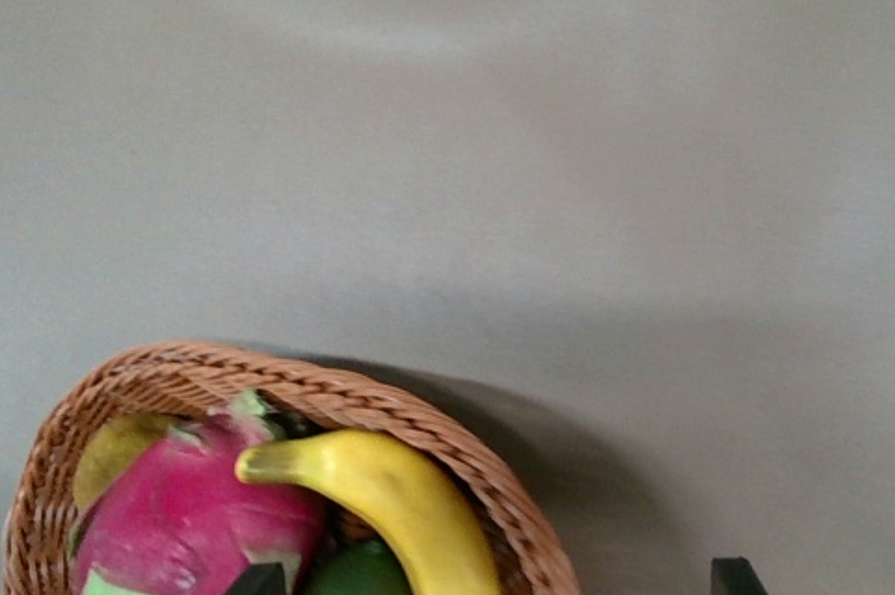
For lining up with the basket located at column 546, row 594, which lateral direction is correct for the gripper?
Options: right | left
right
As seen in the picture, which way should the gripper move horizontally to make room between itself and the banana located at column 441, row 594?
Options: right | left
right
